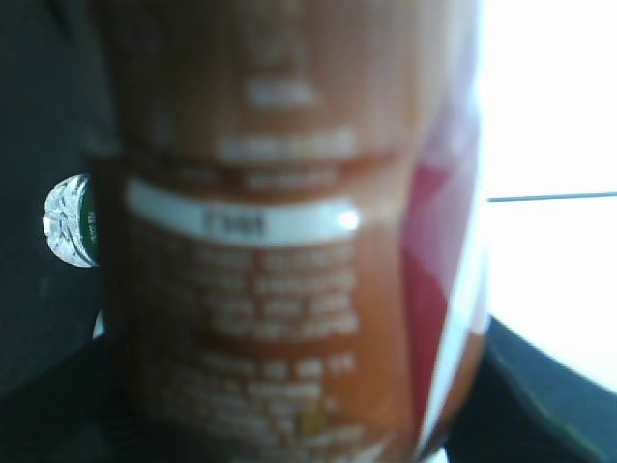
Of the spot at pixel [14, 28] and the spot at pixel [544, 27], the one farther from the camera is the spot at pixel [544, 27].
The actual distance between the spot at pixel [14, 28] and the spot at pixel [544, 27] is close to 32 cm.
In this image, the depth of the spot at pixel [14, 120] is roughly 24 cm.
